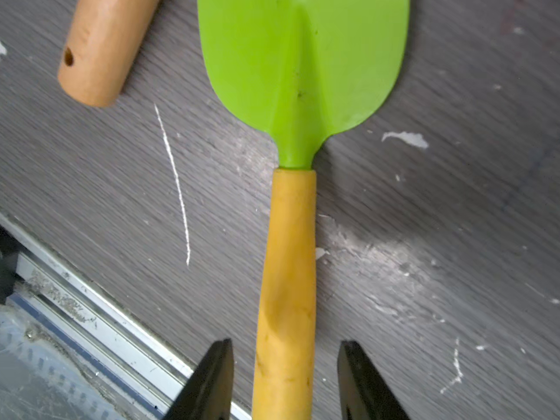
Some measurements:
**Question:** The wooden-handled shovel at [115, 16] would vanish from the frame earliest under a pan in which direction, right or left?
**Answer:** Right.

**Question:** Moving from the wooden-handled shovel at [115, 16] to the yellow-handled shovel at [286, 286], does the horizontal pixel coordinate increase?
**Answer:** Yes.

